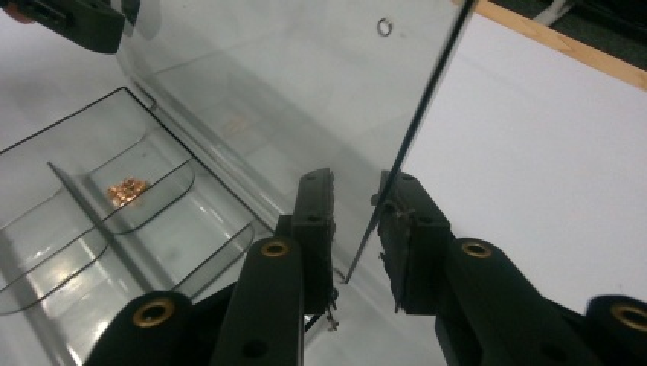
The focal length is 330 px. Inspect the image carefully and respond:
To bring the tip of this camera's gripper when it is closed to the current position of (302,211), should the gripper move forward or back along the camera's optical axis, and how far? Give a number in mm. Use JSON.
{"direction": "back", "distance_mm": 30}

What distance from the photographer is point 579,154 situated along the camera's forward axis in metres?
0.240

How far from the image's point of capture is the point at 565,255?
199mm

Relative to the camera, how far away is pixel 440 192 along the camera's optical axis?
0.220 m

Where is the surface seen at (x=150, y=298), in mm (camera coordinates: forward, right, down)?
(61, -32, 21)

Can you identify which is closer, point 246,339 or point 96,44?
point 246,339

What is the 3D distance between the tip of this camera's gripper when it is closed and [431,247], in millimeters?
40

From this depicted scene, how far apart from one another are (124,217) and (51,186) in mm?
59

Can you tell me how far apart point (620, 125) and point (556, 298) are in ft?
0.534

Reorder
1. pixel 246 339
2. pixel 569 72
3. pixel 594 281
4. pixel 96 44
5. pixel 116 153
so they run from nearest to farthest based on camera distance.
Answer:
pixel 246 339
pixel 96 44
pixel 594 281
pixel 116 153
pixel 569 72

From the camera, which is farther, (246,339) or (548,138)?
(548,138)

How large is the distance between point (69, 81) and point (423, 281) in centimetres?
31.6

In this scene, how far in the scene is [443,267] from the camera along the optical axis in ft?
0.255

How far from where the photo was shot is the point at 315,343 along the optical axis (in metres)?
0.171

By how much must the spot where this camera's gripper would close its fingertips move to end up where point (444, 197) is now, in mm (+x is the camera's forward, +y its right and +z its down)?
(106, 72, 3)

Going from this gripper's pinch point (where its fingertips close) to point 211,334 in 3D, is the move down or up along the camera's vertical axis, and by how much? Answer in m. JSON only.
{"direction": "down", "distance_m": 0.023}

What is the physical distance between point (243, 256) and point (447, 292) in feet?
0.465

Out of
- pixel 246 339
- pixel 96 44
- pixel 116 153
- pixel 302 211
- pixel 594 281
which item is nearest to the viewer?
pixel 246 339

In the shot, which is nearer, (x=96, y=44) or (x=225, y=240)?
(x=96, y=44)

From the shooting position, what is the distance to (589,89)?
0.905ft

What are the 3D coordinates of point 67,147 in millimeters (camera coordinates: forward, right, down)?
(201, -156, -22)

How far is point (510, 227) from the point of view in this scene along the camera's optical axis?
208 millimetres

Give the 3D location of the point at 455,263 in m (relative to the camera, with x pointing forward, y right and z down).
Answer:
(0.069, 0.028, 0.017)

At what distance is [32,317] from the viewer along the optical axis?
17.3cm

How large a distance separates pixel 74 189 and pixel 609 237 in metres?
0.339

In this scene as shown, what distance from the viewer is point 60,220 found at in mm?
203

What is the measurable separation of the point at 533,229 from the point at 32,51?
419mm
